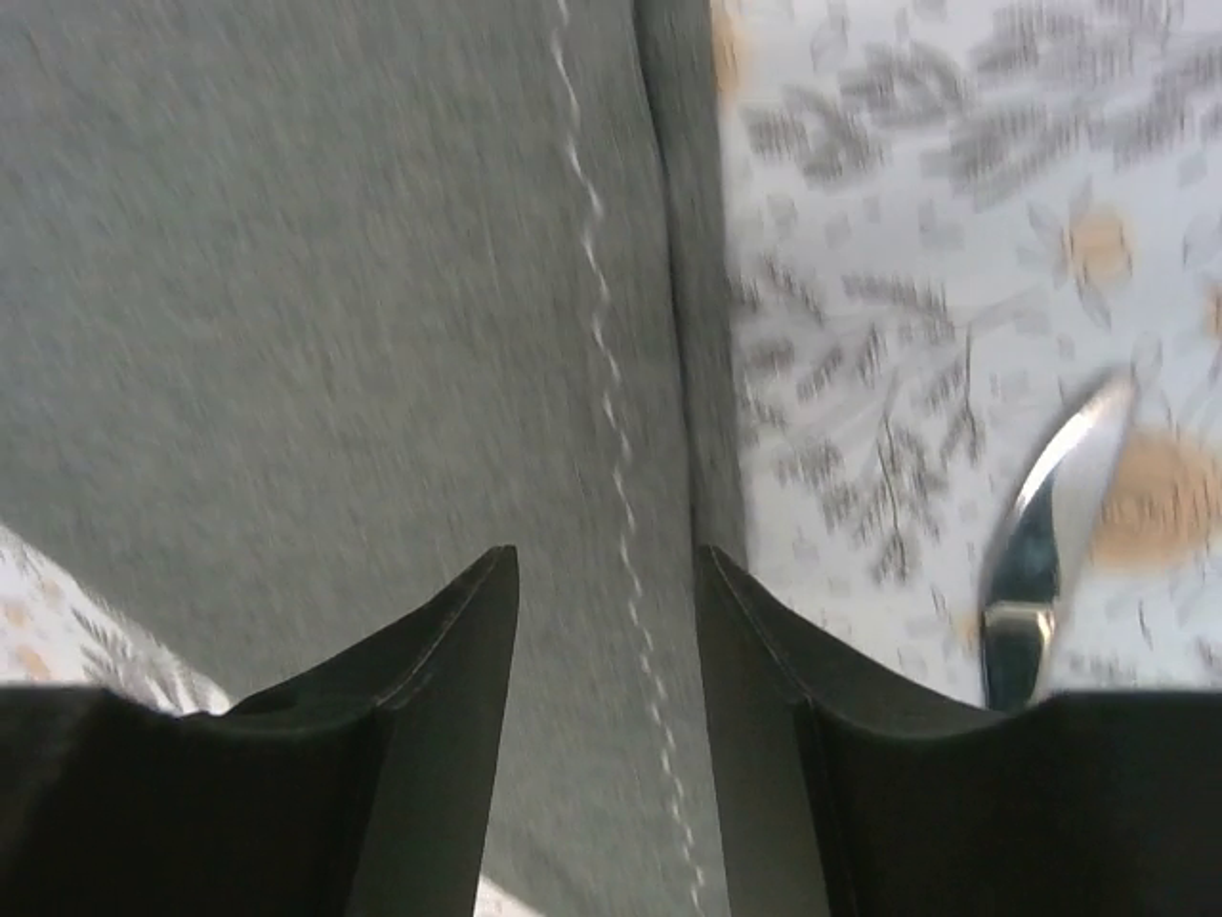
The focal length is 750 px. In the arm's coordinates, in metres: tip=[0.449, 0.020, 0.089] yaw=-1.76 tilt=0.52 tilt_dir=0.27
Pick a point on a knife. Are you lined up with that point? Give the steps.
Knife: at (1037, 558)
Where the gripper would land: (671, 437)
Gap right in the image ~ 0.103 m
Gap up in the image ~ -0.027 m
Image right, in the arm's axes = (cos(yaw), sin(yaw)) = (cos(-1.76), sin(-1.76)) = (-0.188, -0.982)
Image up, in the arm's axes = (-sin(yaw), cos(yaw)) = (0.982, -0.188)
Move = gap right * image right + gap up * image up = 0.103 * (-0.188, -0.982) + (-0.027) * (0.982, -0.188) = (-0.046, -0.096) m
Target = tip + move = (0.449, 0.020) + (-0.046, -0.096) = (0.403, -0.076) m
Length of the move = sqrt((-0.046)**2 + (-0.096)**2) = 0.106 m
Lined up (within 0.02 m)? 0.106 >= 0.02, so no
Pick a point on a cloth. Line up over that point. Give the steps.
Cloth: at (974, 186)
Where the gripper would land: (671, 437)
Gap right in the image ~ 0.069 m
Gap up in the image ~ 0.068 m
Image right, in the arm's axes = (cos(yaw), sin(yaw)) = (cos(-1.76), sin(-1.76)) = (-0.188, -0.982)
Image up, in the arm's axes = (-sin(yaw), cos(yaw)) = (0.982, -0.188)
Move = gap right * image right + gap up * image up = 0.069 * (-0.188, -0.982) + 0.068 * (0.982, -0.188) = (0.054, -0.081) m
Target = tip + move = (0.449, 0.020) + (0.054, -0.081) = (0.503, -0.061) m
Length of the move = sqrt(0.054**2 + (-0.081)**2) = 0.097 m
Lined up before the move (within 0.02 m)? 0.097 >= 0.02, so no
